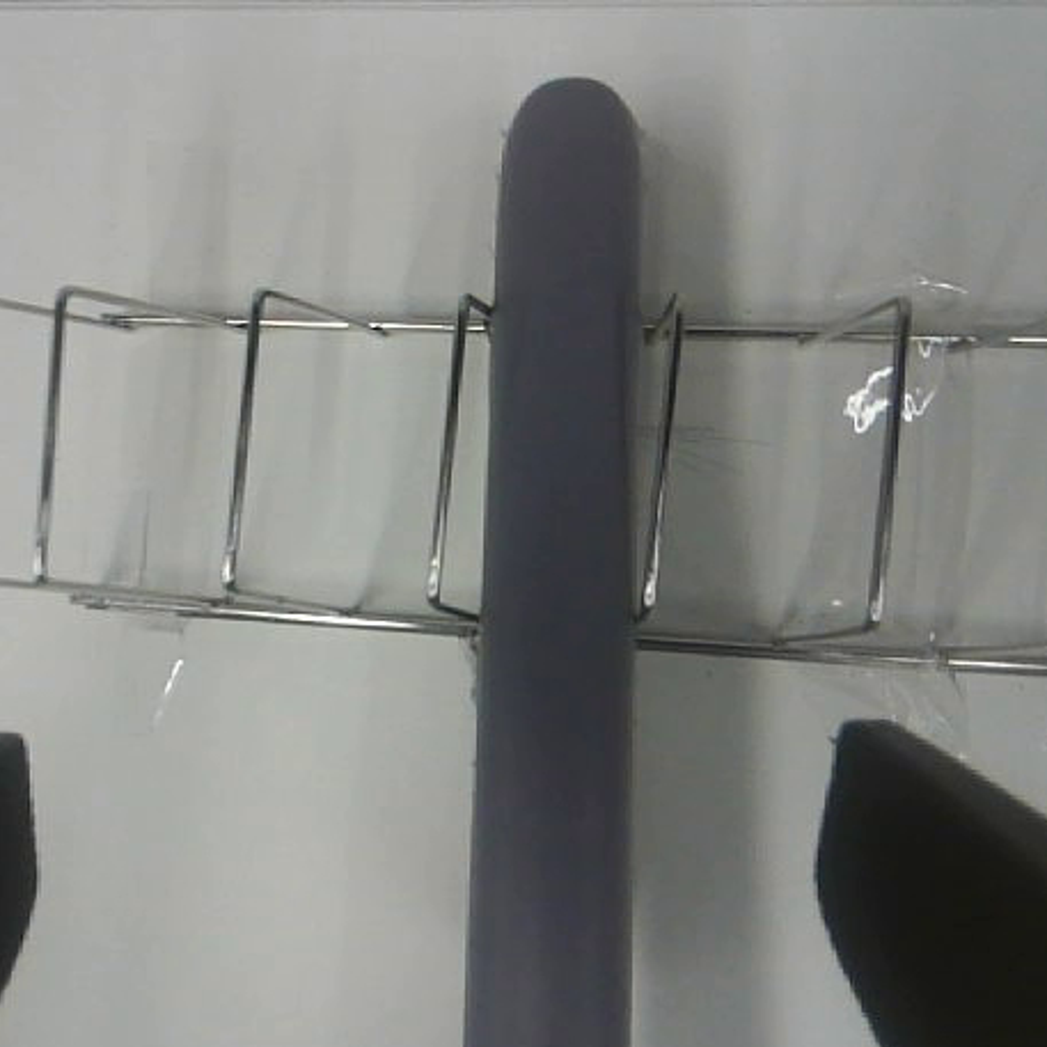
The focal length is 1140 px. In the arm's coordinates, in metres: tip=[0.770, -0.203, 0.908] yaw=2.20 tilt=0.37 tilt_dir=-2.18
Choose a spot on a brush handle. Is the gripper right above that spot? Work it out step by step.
Brush handle: pixel (555, 573)
Where the gripper would land: (492, 615)
Error right in the image ≈ 0.015 m
Error up in the image ≈ 0.017 m
Image right, in the arm's axes = (cos(yaw), sin(yaw)) = (cos(2.20), sin(2.20)) = (-0.589, 0.808)
Image up, in the arm's axes = (-sin(yaw), cos(yaw)) = (-0.808, -0.589)
Move = error right × image right + error up × image up = 0.015 × (-0.589, 0.808) + 0.017 × (-0.808, -0.589) = (-0.023, 0.002) m
Goal = tip + move = (0.770, -0.203) + (-0.023, 0.002) = (0.747, -0.201) m
Length of the move = √((-0.023)² + 0.002²) = 0.023 m
Lined up (within 0.02 m)? 0.023 ≥ 0.02, so no
